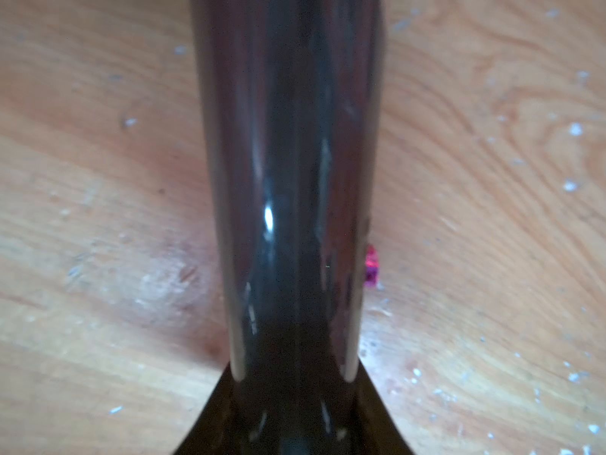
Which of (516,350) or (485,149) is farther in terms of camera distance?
(516,350)

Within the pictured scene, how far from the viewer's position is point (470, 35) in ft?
0.257

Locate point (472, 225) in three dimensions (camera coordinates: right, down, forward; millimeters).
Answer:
(61, -1, 94)

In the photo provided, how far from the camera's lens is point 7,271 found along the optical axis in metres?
0.080

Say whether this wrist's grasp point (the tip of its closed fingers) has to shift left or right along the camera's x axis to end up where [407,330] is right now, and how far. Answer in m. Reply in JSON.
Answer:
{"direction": "right", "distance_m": 0.044}

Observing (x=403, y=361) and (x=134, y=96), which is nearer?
(x=134, y=96)

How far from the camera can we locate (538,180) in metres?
0.093

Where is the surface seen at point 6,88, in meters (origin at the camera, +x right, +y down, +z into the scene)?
(-0.084, -0.037, 0.068)

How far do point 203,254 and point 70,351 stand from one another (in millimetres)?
60

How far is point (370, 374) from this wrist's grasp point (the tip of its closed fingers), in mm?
33

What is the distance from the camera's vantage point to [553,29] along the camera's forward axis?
8.1 centimetres

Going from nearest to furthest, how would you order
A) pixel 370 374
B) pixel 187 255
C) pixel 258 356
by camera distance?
pixel 258 356
pixel 187 255
pixel 370 374

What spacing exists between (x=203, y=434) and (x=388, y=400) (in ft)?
0.276

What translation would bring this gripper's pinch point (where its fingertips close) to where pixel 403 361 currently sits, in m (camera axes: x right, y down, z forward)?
(0.044, 0.003, 0.009)

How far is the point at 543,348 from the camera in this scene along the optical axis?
4.40 inches

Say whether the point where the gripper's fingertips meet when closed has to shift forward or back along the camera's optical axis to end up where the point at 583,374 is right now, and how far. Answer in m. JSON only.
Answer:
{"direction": "forward", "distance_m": 0.021}

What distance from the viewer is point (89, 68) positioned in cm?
6.9

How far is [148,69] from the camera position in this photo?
0.231 ft

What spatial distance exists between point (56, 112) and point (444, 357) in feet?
0.514

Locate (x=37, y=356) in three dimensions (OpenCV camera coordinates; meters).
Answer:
(-0.095, 0.043, 0.088)

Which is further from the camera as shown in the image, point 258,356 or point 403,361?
point 403,361

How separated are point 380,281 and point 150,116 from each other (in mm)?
92

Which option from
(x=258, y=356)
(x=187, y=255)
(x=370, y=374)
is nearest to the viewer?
(x=258, y=356)

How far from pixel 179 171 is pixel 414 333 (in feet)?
0.335

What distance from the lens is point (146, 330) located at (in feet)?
0.295

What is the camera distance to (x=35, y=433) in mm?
96

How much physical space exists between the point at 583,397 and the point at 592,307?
44mm
